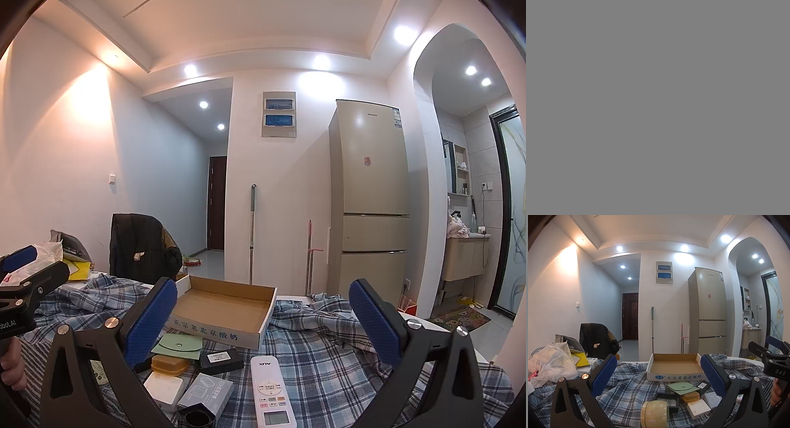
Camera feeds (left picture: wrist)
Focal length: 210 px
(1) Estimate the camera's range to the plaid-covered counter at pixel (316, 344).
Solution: 0.30 m
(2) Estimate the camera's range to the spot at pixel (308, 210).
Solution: 1.75 m
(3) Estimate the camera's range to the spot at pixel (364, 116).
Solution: 1.21 m
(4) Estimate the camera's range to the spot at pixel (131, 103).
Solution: 1.83 m
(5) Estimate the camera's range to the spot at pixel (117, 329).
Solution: 0.06 m
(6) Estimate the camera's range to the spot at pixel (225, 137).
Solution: 4.06 m
